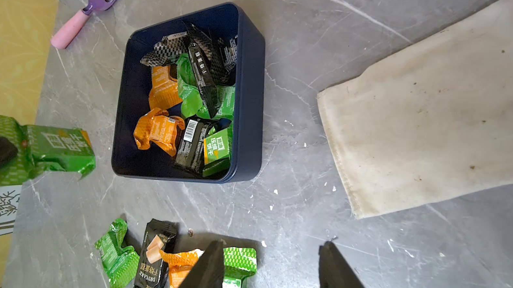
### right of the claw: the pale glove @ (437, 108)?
Yes.

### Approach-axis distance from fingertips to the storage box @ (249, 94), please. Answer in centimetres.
17.3 centimetres ahead.

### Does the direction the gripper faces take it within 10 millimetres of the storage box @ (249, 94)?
No.

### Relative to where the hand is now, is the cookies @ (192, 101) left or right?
Left!

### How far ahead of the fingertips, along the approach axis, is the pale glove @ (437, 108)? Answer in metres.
0.122 metres along the approach axis.

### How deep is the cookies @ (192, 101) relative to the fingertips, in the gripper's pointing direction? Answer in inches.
Estimated 8.2 inches.

